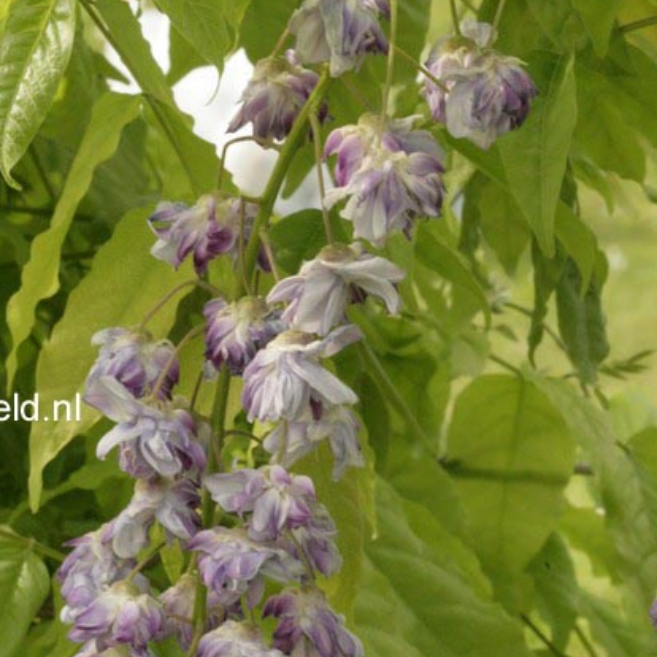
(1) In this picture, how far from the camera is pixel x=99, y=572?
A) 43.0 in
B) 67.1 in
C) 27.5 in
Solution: C) 27.5 in
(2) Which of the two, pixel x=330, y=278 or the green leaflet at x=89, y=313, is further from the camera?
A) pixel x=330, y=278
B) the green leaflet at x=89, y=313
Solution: B) the green leaflet at x=89, y=313
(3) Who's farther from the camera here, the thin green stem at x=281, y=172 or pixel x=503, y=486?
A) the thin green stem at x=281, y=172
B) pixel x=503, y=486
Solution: B) pixel x=503, y=486
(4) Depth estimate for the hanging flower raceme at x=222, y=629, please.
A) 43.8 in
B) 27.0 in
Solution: B) 27.0 in
